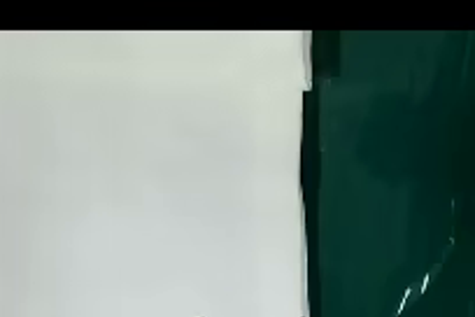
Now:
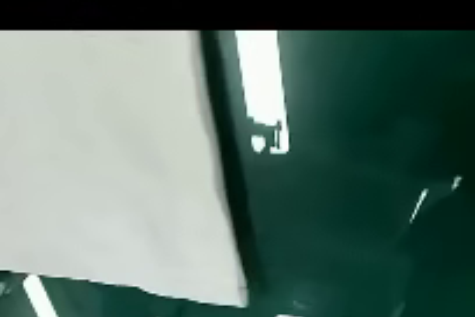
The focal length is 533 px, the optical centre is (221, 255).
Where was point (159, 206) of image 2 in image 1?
out of view
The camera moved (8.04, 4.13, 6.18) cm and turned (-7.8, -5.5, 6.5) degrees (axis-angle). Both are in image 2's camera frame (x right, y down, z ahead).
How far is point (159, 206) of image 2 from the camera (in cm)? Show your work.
Match in image 1: out of view, so can't triangulate
Estimated depth ≈ 25.1 cm
